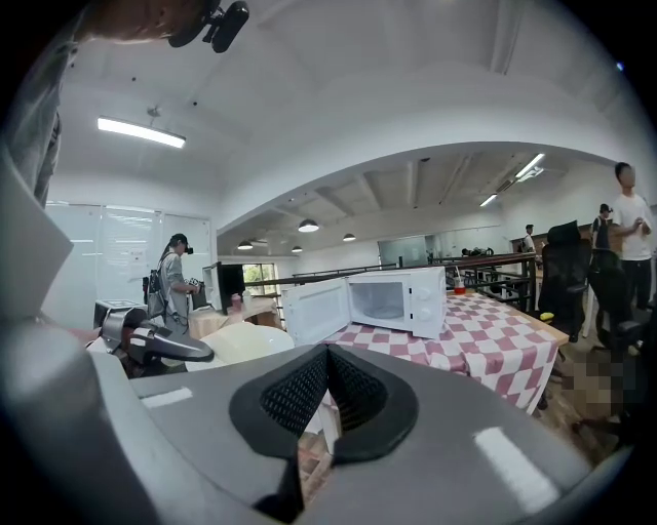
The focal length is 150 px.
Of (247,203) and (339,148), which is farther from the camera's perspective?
(247,203)

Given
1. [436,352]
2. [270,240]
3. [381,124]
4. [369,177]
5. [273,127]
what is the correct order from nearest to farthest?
[436,352] → [381,124] → [273,127] → [369,177] → [270,240]

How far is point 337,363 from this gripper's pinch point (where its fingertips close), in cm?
2.2

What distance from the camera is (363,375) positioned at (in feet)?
0.237

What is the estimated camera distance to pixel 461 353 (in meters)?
0.355

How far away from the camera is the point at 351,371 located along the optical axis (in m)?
0.081

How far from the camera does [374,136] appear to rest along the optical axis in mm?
1447

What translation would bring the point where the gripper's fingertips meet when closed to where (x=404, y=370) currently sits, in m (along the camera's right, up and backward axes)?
(0.047, -0.003, 0.038)

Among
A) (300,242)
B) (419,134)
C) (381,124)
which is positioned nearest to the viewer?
(419,134)

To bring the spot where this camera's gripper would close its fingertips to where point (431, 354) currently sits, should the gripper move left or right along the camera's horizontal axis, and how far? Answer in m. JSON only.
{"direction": "right", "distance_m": 0.331}

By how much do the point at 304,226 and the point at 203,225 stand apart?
2.187 meters

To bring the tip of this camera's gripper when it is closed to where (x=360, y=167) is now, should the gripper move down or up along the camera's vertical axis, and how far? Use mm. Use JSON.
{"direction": "up", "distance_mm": 1164}

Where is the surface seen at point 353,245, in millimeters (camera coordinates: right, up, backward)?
(923, 716, -5842)

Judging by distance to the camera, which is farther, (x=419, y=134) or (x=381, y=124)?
(x=381, y=124)

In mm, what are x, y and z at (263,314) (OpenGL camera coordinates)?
(-759, -575, -1663)

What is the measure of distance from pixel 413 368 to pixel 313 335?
591mm

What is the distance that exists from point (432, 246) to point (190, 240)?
6.733 m

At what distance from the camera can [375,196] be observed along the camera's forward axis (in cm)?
488.4

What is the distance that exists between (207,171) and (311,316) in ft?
12.539

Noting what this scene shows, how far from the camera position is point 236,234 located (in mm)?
4637

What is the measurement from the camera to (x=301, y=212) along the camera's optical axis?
5080 mm

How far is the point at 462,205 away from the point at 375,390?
654.2 centimetres

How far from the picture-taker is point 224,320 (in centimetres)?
112.8

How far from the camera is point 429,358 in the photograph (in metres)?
0.381

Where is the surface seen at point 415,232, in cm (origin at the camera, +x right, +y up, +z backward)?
(305.4, 114.6, -506.6)

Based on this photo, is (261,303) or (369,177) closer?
(261,303)

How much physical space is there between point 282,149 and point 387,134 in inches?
61.74
